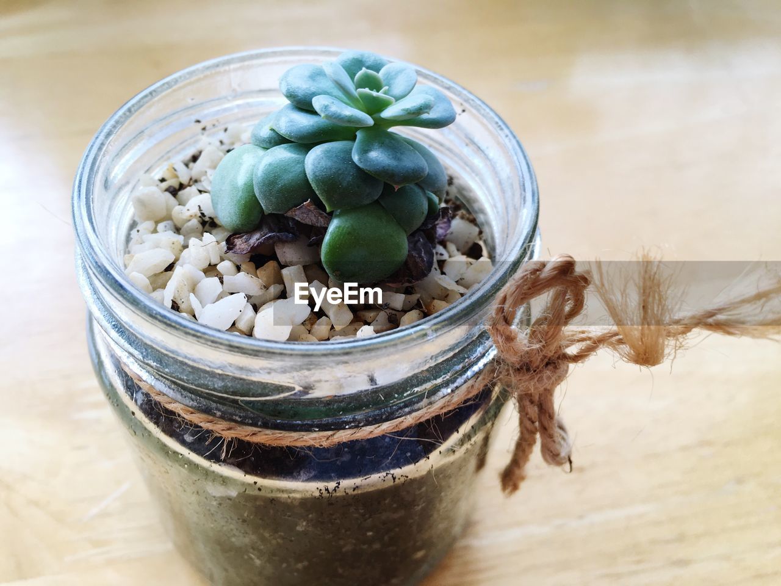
**How wide should I open the fingers to get around the succulent rosette? Answer in cm.**
Something like 3.9 cm.

**Which is the longer object end to end, the jar rim or the jute string knot located at column 537, row 358?**
the jar rim

**Tell me the distance from the viewpoint to the jar rim. Answer in cm.**
About 16.2 cm from the camera.

